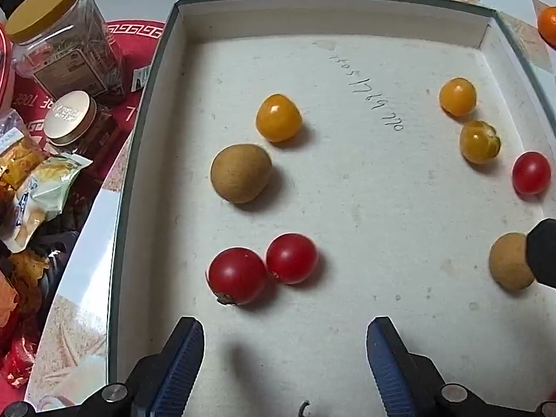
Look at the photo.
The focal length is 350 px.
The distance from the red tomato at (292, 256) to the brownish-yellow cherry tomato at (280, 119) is 6 cm.
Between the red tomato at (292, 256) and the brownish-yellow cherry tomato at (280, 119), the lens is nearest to the red tomato.
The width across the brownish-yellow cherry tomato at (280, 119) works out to 2 cm.
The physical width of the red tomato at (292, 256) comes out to 2 cm.
